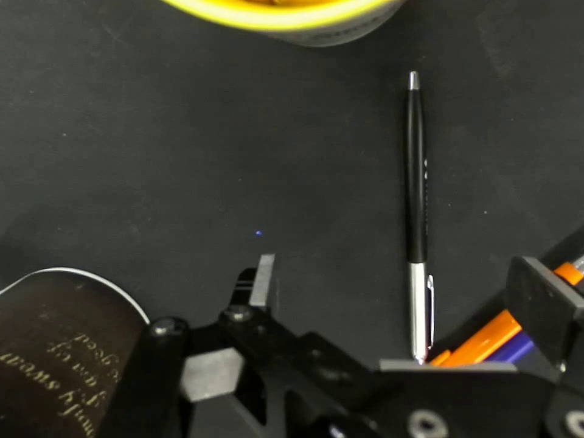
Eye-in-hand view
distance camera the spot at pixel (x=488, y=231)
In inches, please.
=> 7 in
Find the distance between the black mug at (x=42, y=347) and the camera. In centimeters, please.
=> 16 cm
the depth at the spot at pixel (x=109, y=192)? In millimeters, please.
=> 194 mm
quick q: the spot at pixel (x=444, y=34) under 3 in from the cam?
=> no
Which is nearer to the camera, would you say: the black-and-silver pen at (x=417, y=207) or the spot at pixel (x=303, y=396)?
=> the spot at pixel (x=303, y=396)
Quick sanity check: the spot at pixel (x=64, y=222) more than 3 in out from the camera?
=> yes
